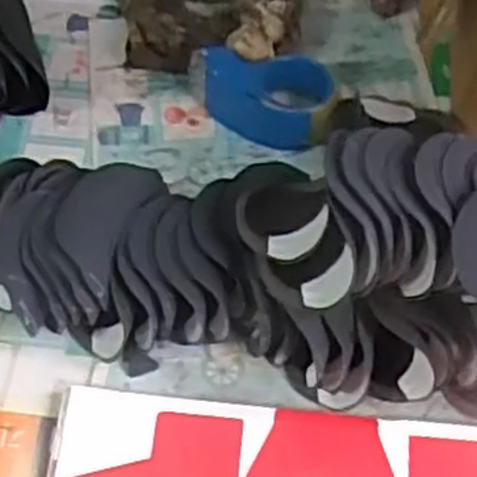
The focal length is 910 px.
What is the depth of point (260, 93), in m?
0.96
